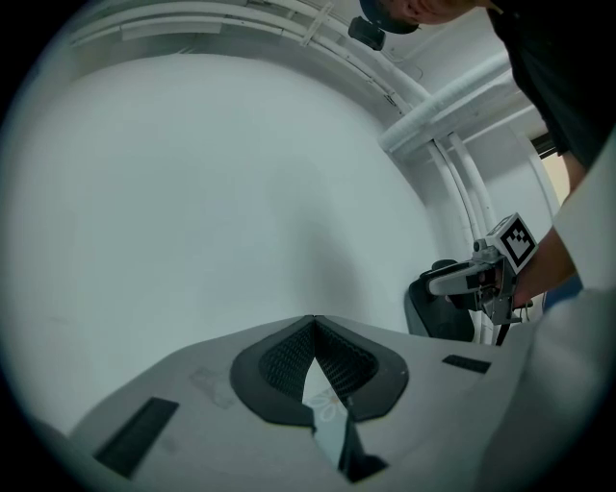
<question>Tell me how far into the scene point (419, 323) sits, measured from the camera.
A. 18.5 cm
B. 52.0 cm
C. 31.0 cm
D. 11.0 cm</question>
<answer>B</answer>
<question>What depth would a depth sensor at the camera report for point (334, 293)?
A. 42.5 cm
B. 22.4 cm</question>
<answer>A</answer>
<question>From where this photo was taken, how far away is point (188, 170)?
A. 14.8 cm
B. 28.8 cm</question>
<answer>B</answer>
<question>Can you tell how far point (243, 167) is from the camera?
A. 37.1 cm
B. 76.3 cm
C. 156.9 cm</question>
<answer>A</answer>
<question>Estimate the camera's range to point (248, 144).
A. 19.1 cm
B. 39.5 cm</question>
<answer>B</answer>
